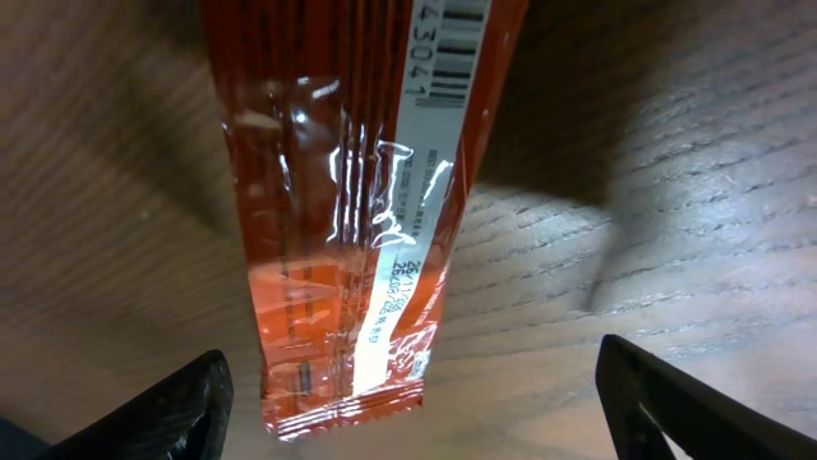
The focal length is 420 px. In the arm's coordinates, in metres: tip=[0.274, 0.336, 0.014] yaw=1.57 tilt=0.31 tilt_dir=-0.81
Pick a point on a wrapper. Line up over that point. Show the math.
Wrapper: pixel (359, 82)
Spot straight below the gripper: (413, 345)
Error right in the picture ~ -0.008 m
Error up in the picture ~ 0.066 m
Picture right, in the arm's axes = (cos(yaw), sin(yaw)) = (cos(1.57), sin(1.57)) = (0.001, 1.000)
Picture up, in the arm's axes = (-sin(yaw), cos(yaw)) = (-1.000, 0.001)
Move = error right * picture right + error up * picture up = -0.008 * (0.001, 1.000) + 0.066 * (-1.000, 0.001) = (-0.066, -0.008) m
New position = tip + move = (0.274, 0.336) + (-0.066, -0.008) = (0.208, 0.328) m
Length of the move = sqrt((-0.066)**2 + (-0.008)**2) = 0.066 m
Lined up to begin with (within 0.02 m)? 0.066 >= 0.02, so no
